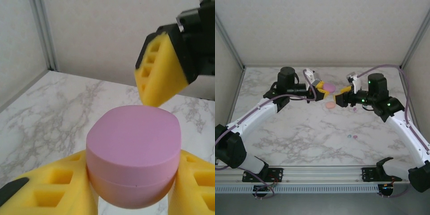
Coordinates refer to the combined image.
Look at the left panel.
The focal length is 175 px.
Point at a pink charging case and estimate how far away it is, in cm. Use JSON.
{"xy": [133, 157], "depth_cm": 5.7}
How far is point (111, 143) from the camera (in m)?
0.064
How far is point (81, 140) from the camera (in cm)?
47.3
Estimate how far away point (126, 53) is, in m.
0.682
